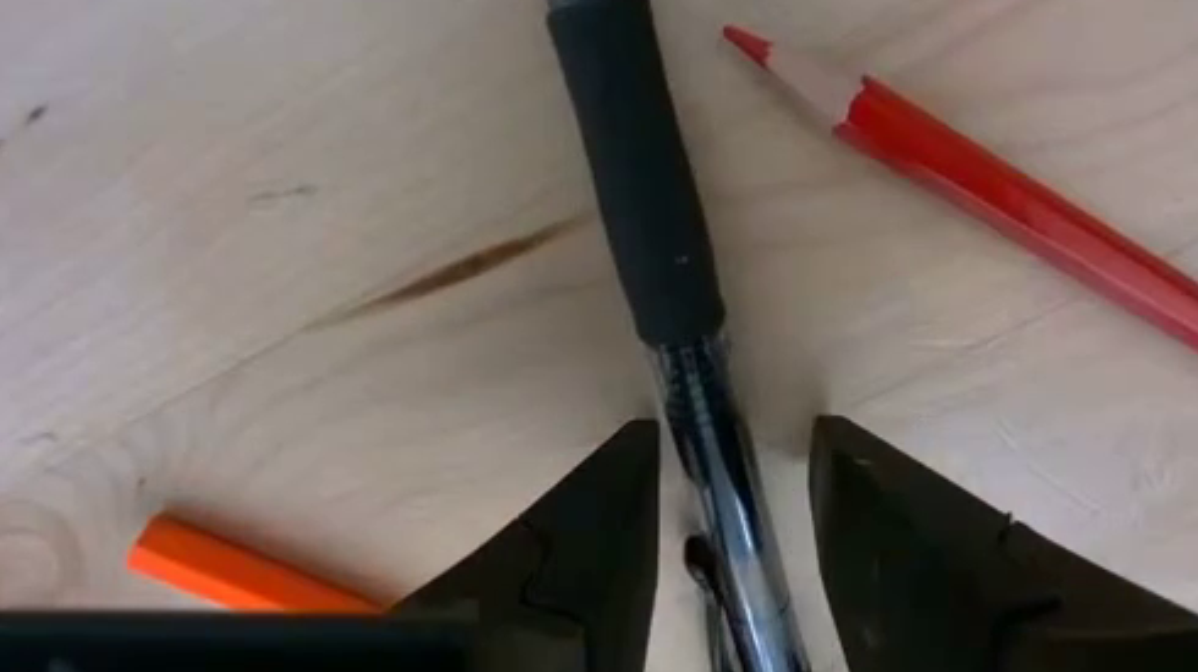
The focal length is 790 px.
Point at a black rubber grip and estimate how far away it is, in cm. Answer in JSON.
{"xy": [600, 28], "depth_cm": 8.0}
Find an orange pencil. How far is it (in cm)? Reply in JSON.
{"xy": [213, 570], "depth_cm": 10.5}
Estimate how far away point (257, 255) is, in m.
0.094
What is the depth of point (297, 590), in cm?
10.9
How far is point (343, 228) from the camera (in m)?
0.094
